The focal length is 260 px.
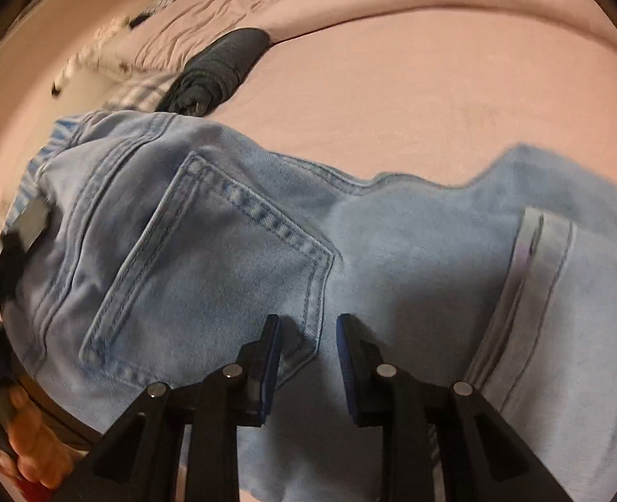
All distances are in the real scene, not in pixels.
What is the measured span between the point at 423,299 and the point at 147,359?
0.119 meters

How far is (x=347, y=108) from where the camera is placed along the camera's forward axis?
0.191 meters

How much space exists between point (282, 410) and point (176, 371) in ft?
0.183

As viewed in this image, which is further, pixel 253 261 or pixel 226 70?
pixel 226 70

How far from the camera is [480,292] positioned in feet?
0.301

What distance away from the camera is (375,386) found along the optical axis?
69mm

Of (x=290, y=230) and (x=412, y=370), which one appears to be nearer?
(x=412, y=370)

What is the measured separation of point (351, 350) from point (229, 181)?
0.272 ft

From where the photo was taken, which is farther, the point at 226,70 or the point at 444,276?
the point at 226,70

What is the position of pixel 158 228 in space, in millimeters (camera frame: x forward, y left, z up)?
(83, 56, 9)

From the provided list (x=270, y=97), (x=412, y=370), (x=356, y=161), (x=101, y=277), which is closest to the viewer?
(x=101, y=277)

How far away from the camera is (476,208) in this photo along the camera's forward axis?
107 millimetres

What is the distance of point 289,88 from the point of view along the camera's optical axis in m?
0.256

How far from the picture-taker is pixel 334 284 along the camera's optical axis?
12.4cm

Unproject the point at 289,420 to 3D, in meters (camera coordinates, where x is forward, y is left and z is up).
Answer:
(0.106, 0.010, -0.083)

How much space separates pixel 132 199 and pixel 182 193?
0.021m

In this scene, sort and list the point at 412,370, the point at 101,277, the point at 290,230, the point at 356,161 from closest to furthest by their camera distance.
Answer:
the point at 101,277
the point at 412,370
the point at 290,230
the point at 356,161

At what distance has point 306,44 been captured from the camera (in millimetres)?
314

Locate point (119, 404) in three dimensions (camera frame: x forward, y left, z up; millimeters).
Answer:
(69, 79, -62)

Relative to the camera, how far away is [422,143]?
141mm

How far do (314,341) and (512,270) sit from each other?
9.9 cm

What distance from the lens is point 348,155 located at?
0.166 m

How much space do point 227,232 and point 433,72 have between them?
21.4 cm
